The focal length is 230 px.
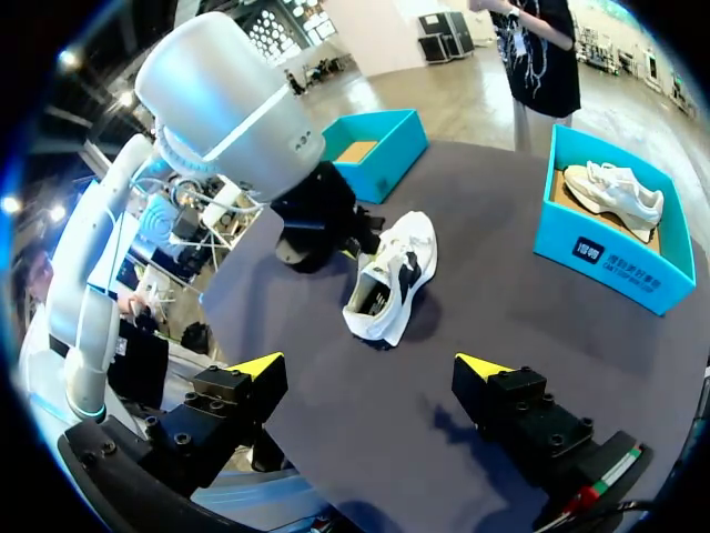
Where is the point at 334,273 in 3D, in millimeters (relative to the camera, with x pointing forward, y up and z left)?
(569, -1, 89)

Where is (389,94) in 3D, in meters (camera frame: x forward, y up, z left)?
(3.212, 3.118, -0.337)

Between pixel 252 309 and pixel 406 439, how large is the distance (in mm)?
557

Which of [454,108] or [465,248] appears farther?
[454,108]

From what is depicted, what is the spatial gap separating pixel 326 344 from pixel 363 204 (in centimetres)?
39.8

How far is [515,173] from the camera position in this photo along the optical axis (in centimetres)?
48.6

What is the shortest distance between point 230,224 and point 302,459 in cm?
342.4

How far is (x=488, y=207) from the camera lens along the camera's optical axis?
1.562ft

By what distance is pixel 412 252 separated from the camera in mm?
427

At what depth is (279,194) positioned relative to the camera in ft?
0.62

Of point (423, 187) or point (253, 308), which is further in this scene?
point (253, 308)

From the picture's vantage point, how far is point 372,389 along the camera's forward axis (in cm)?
39.5

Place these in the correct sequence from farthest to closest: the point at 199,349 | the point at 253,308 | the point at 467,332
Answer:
the point at 199,349 → the point at 253,308 → the point at 467,332

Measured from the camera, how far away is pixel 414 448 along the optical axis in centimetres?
30.9

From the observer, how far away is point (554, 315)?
313mm

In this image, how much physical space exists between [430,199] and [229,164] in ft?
1.64

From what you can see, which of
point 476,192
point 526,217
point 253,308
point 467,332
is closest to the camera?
point 467,332

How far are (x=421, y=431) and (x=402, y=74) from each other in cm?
581.3

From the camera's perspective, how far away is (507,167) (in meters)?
0.51

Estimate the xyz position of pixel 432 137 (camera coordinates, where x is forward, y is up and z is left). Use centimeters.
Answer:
(206.5, 140.6, -63.5)

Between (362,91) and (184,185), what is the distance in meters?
3.92

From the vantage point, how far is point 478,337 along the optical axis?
363mm

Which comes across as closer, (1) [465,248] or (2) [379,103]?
(1) [465,248]
